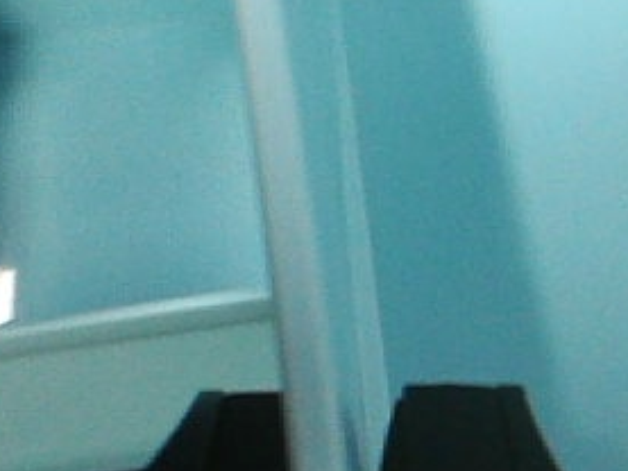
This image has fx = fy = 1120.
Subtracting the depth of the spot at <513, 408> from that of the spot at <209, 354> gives 21.5 centimetres.
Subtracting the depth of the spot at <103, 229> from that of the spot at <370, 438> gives -32.6 centimetres.
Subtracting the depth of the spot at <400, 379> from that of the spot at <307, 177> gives -8.6 centimetres.
